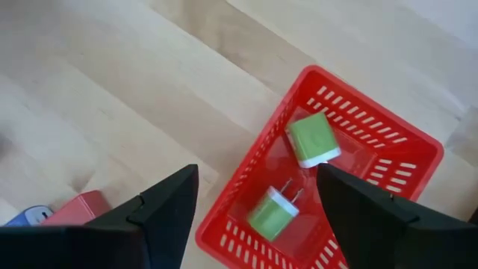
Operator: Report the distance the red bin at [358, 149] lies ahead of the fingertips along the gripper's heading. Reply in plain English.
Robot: The axial distance from the jaws to the red bin at [358, 149] is 10.7 cm.
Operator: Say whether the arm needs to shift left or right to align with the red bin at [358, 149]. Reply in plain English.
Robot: The red bin at [358, 149] is positioned to the gripper's right.
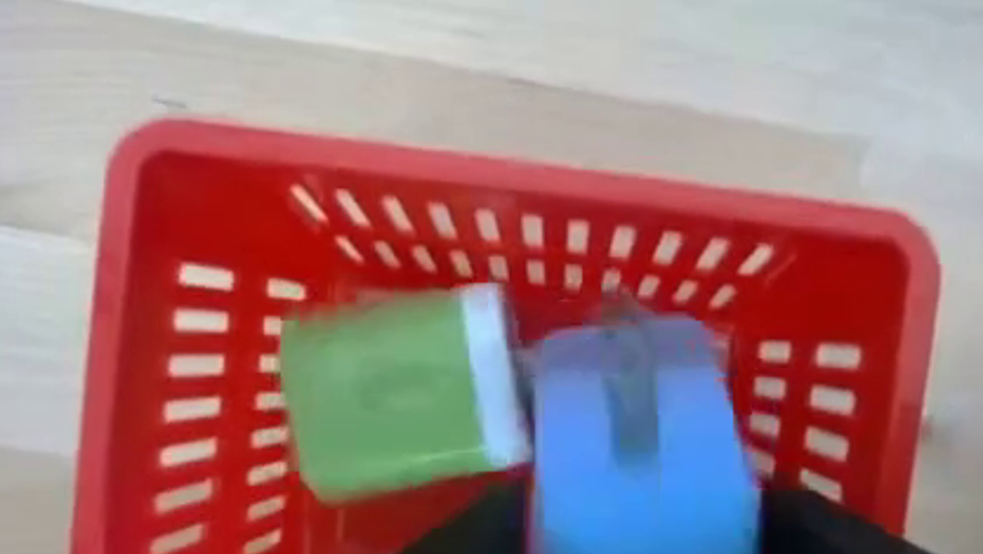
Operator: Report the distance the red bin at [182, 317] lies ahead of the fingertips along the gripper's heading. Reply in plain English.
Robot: The axial distance from the jaws to the red bin at [182, 317] is 1.6 cm.
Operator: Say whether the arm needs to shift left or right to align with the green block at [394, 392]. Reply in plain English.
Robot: The green block at [394, 392] is positioned to the gripper's left.
